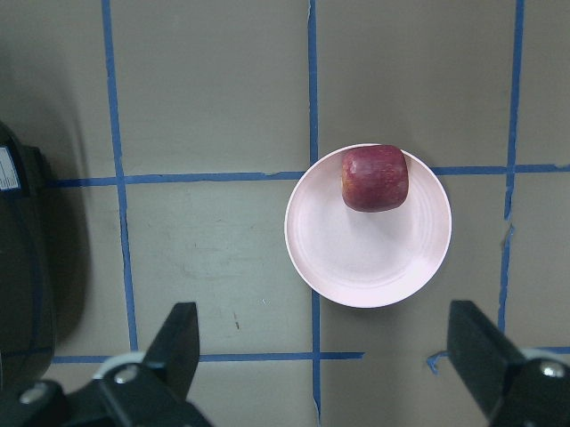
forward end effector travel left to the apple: 28.9 cm
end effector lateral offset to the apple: right 6.9 cm
